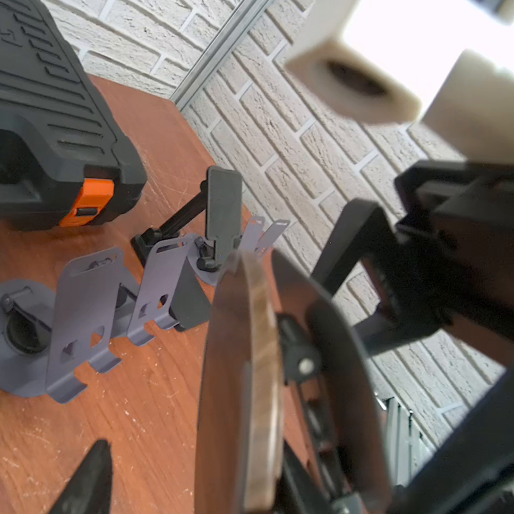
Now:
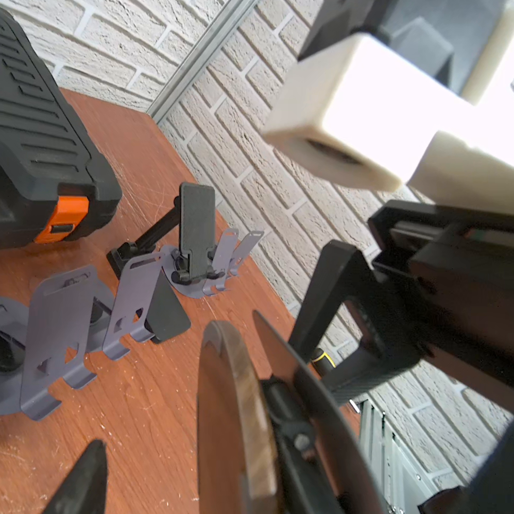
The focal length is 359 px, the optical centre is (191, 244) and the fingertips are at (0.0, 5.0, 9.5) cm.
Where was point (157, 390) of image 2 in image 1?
[180, 378]
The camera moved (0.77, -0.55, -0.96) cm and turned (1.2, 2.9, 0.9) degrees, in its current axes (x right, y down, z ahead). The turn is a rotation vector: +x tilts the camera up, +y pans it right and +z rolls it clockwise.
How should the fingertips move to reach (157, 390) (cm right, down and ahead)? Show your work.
Match in image 1: (180, 378)
Lens distortion: small
With the camera's turn undone = (180, 378) rotated by (-1.2, -2.9, -0.9) degrees = (164, 387)
Shift in x = 164 - 157 = 7 px, too small to triangulate
Depth: about 33.9 cm
Right of the camera: about -3.2 cm
Down from the camera: about 12.9 cm
Offset = (right, down, depth) - fingertips = (-3.2, 12.9, 33.9) - (0.0, 5.0, 9.5) = (-3.2, 7.9, 24.4) cm
Would the fingertips close on that exact spot? no
